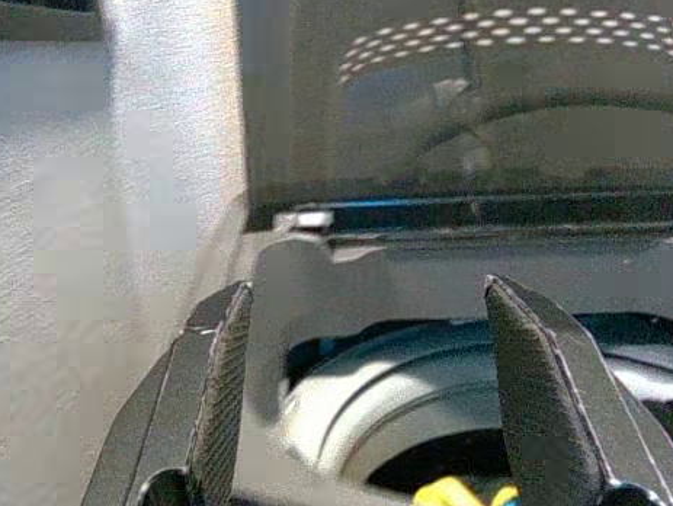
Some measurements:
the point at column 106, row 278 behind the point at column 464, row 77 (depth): 0.11m
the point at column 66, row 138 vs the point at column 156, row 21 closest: the point at column 66, row 138
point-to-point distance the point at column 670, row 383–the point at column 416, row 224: 0.26m
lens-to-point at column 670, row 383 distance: 0.53m
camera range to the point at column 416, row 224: 0.49m
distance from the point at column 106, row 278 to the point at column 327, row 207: 0.26m
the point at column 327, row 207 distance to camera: 0.49m
